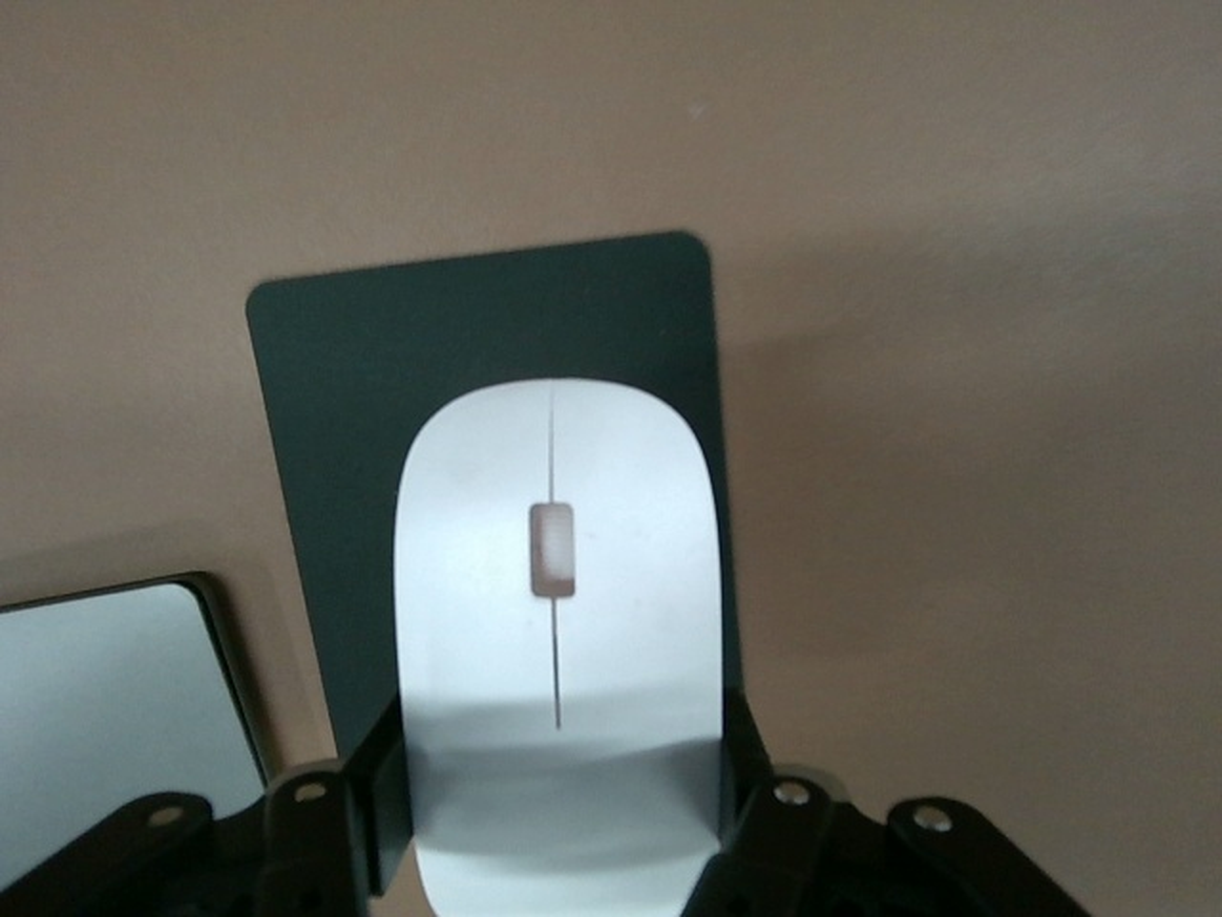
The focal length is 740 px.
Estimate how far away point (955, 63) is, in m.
0.23
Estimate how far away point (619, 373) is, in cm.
25.7
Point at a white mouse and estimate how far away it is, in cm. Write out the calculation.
Position in the image: (558, 568)
Edge pixels: (398, 647), (720, 647)
Size in pixels = 720 - 398 = 322 px
Real size ~ 5.6 cm
Depth = focal length * real size / size in pixels = 740 * 5.6 / 322 = 12.9 cm
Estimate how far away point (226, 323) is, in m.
0.26
